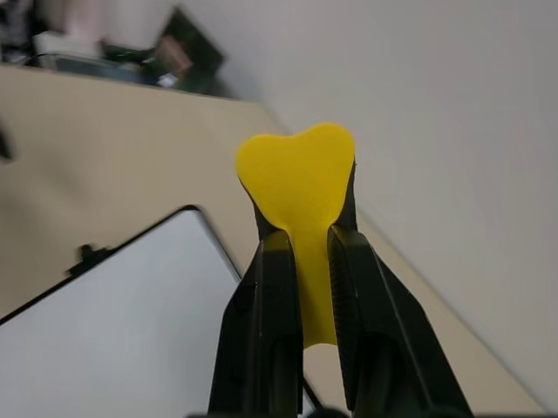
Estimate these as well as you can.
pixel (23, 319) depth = 234mm
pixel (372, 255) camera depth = 77mm
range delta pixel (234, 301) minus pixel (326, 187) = -29mm
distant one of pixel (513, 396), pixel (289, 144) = pixel (513, 396)
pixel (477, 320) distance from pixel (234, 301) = 580mm
